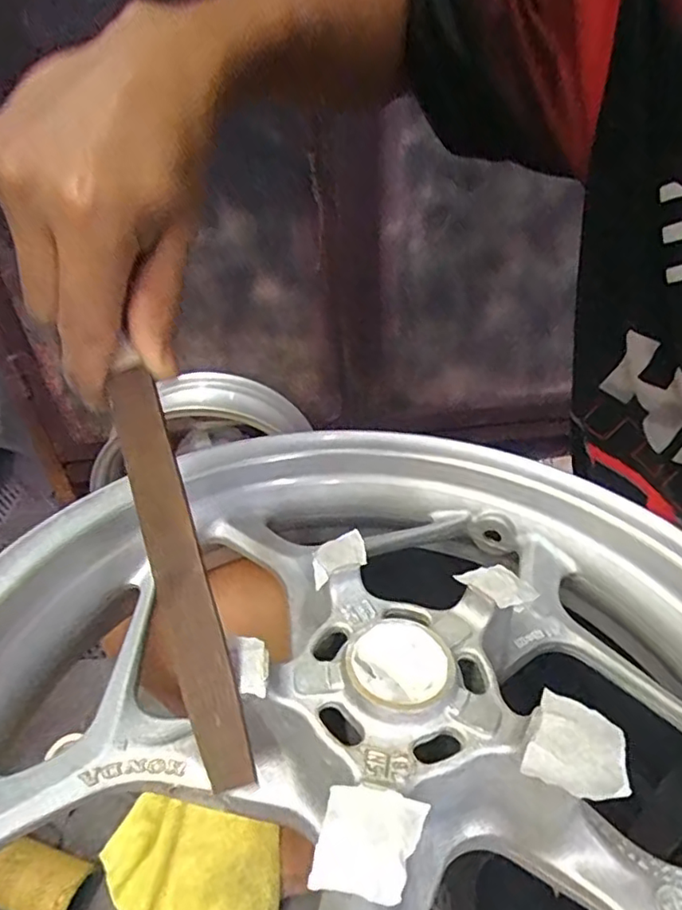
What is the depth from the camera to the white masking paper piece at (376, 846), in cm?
17.2
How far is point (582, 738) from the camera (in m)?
0.20
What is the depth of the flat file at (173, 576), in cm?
21.7
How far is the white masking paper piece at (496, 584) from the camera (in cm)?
26.2
